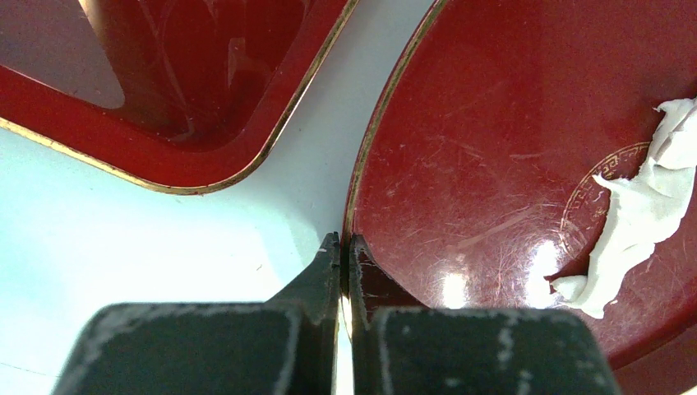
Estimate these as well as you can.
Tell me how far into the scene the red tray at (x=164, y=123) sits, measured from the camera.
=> 121mm.
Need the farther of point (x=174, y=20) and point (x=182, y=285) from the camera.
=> Point (x=182, y=285).
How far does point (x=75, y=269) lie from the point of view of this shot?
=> 137mm.
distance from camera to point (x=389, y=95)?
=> 129mm.
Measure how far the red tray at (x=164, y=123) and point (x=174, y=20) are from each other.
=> 33mm.
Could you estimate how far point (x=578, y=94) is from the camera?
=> 146mm.
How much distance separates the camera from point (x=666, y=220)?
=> 177mm.
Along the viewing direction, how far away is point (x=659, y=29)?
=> 141mm.
